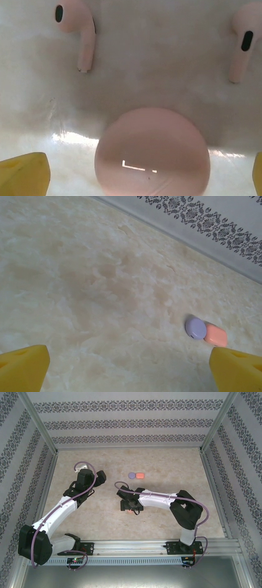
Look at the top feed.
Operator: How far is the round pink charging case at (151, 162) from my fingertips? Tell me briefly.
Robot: 6mm, roughly.
